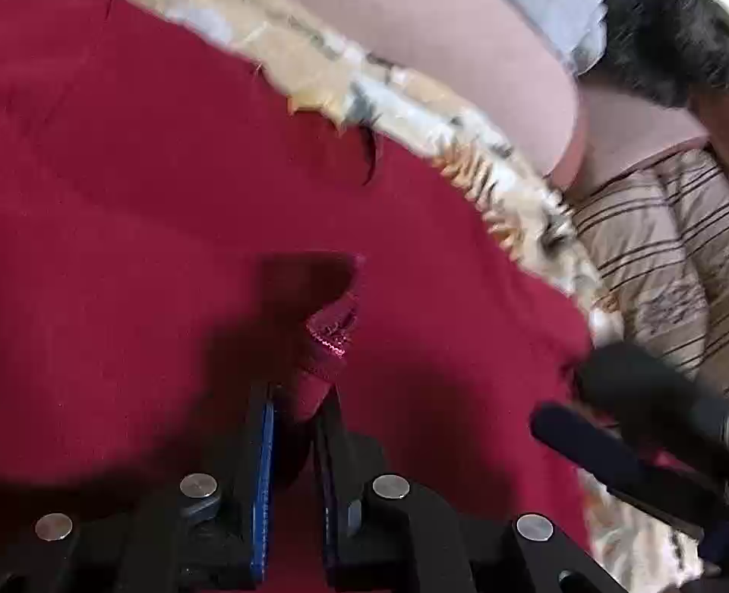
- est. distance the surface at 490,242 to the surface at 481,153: 6 in
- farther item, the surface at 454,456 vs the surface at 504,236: the surface at 504,236
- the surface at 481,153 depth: 20 in
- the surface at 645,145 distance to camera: 29 in
